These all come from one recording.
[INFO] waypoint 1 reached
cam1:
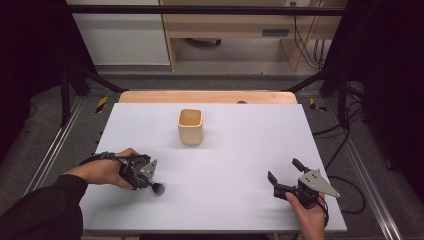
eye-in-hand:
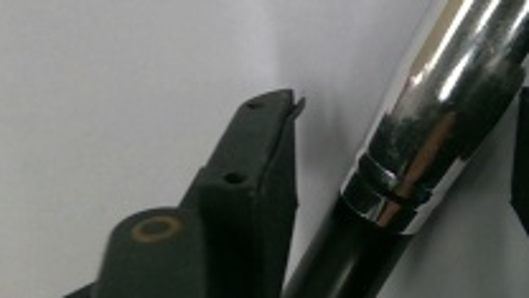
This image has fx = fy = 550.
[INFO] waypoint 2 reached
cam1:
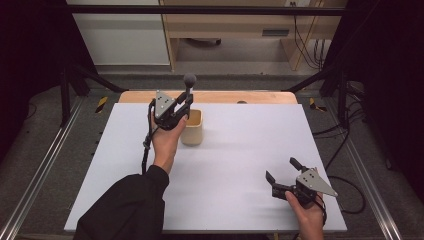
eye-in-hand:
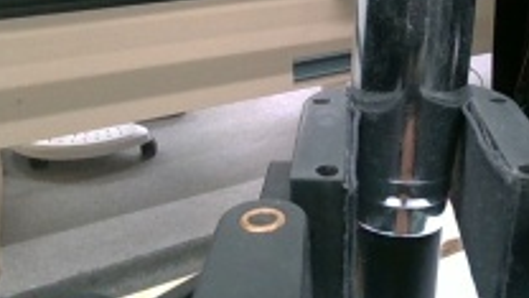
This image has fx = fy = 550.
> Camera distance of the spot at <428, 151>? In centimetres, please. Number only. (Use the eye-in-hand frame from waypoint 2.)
9.2
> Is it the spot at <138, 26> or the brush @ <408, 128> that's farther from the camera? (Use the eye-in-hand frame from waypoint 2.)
spot at <138, 26>
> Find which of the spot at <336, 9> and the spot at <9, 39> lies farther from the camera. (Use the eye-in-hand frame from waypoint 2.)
spot at <336, 9>
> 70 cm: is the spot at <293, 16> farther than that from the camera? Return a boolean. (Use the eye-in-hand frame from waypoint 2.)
true
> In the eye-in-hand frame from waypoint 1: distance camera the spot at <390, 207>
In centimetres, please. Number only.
9.6
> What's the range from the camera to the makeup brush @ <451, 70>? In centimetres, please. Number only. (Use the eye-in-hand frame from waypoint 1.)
8.4
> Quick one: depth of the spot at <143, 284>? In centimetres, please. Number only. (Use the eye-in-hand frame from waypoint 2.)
138.7
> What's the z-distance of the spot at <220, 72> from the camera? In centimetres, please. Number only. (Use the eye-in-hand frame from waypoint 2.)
140.6
